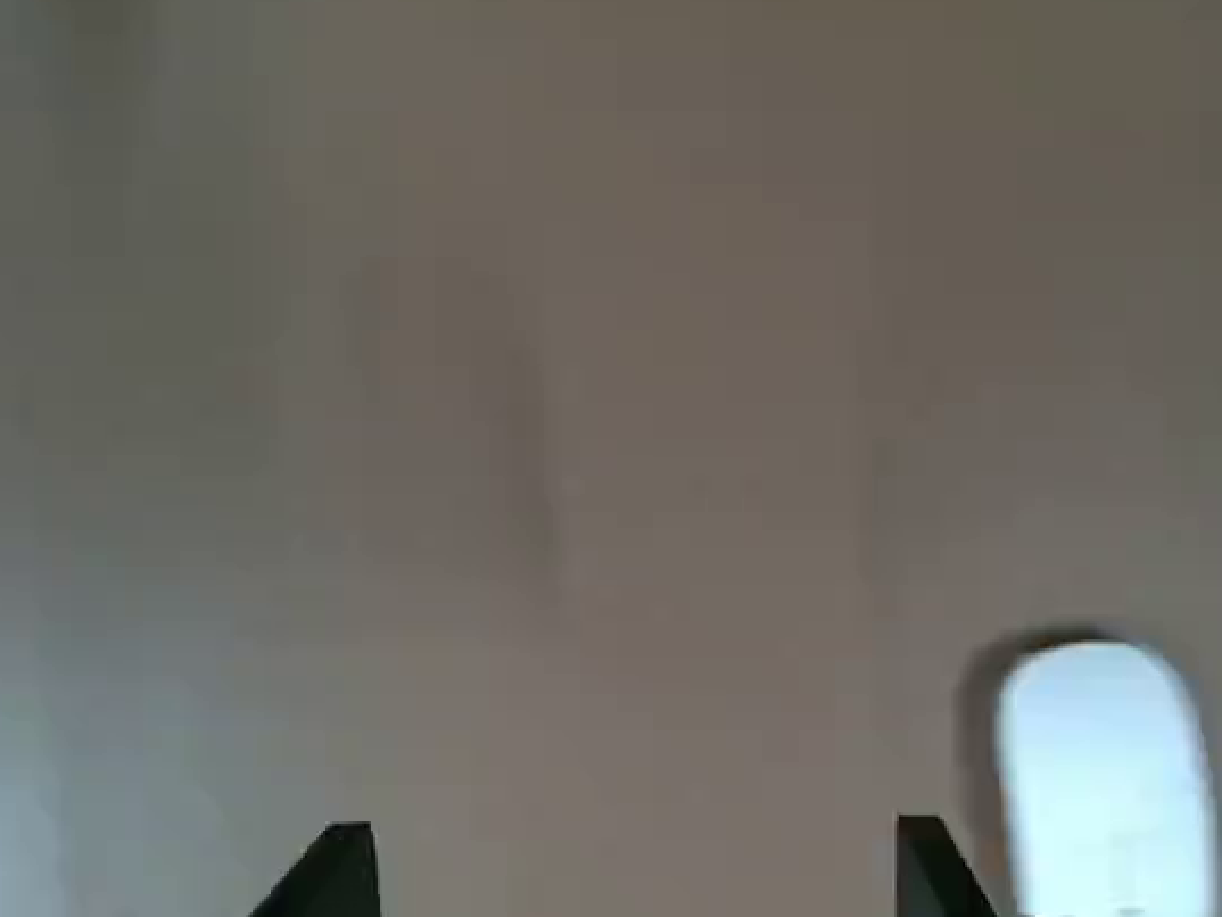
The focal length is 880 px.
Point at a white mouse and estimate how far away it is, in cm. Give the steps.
Location: (1102, 752)
Opposite edges: (1008, 825), (1211, 801)
Size in the image = √((1211 − 1008)² + (825 − 801)²) = 204 px
Physical size ≈ 6.4 cm
Distance = focal length × physical size / size in the image = 880 × 6.4 / 204 = 27.6 cm
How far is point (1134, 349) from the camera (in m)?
0.276
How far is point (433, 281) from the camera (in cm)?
27.2
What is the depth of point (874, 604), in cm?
27.9
